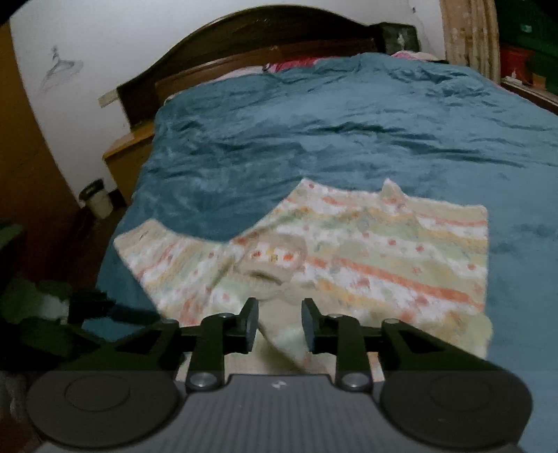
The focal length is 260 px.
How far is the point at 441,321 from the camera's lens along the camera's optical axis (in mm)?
191

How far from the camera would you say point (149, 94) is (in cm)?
151.1

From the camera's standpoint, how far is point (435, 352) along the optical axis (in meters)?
0.061

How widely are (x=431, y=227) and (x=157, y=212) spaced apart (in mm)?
510

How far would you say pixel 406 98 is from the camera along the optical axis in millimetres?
751

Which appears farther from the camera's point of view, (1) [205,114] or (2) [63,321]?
(1) [205,114]

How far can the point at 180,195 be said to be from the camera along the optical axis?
0.546 metres

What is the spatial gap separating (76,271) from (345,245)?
1770 millimetres

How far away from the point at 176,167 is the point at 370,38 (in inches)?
81.07

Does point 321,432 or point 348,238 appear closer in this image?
point 321,432

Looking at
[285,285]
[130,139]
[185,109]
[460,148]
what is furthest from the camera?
[130,139]

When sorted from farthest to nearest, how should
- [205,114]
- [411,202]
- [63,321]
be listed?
1. [205,114]
2. [411,202]
3. [63,321]

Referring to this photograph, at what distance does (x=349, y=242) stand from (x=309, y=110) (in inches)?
25.70

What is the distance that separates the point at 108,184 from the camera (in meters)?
1.810

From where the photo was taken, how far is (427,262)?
0.787 feet

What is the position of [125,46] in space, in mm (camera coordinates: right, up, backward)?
(-1140, 1453, -1247)

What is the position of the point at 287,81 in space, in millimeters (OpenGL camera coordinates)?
(51, 943, -1311)

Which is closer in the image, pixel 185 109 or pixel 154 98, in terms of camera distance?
pixel 185 109

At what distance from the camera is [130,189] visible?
159.3cm

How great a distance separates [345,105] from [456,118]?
0.375 meters

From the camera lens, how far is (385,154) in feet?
1.608

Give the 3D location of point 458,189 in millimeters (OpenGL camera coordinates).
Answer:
(288, 84, -337)

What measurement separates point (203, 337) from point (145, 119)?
2075mm
